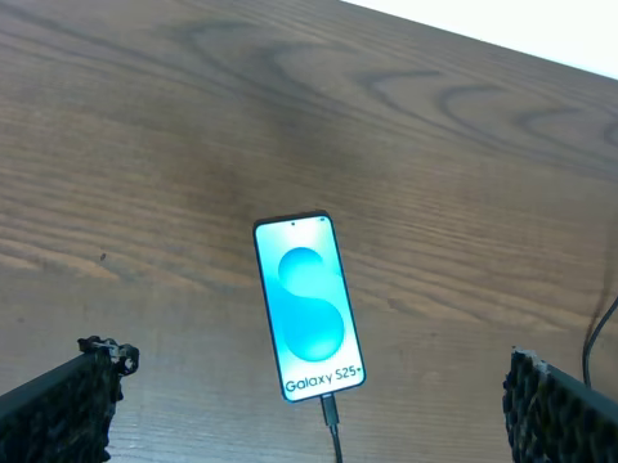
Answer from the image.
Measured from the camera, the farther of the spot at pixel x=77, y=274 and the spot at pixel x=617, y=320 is the spot at pixel x=617, y=320.
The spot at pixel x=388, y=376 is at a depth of three hundred eighty-three millimetres.
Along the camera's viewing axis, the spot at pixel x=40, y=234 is three hundred forty-nine millimetres out.
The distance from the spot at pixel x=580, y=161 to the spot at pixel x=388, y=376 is three hundred sixty-five millimetres.
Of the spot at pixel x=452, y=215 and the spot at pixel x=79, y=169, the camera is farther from the spot at pixel x=452, y=215.
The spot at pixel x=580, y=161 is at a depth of five hundred six millimetres.
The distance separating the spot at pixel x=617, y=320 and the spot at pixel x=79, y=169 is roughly five hundred seventy-seven millimetres.
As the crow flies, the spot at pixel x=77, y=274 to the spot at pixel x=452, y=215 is three hundred sixty-two millimetres.
